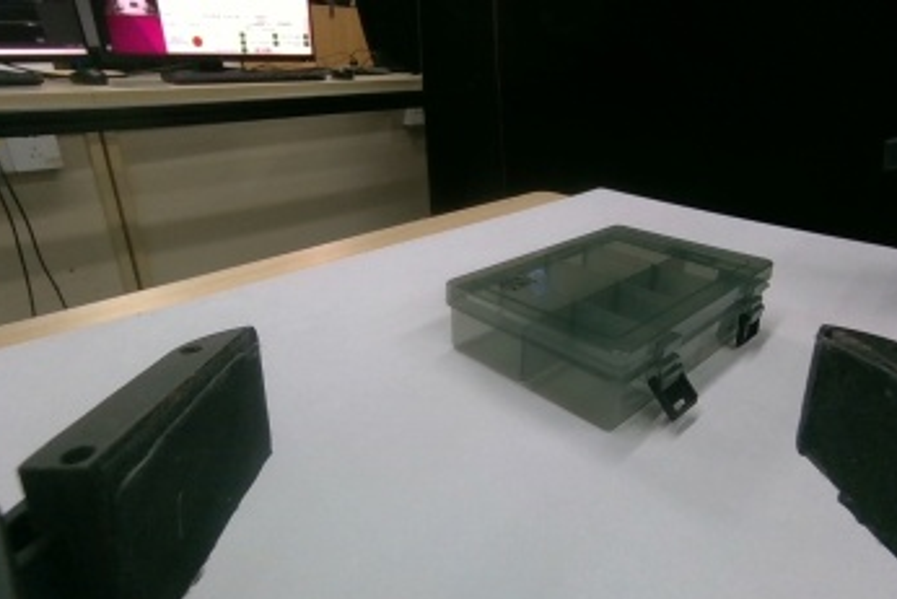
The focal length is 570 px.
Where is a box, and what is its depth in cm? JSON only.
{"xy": [597, 315], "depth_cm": 32.8}
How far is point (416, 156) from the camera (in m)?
2.079
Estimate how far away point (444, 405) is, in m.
0.317
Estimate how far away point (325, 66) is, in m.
2.123
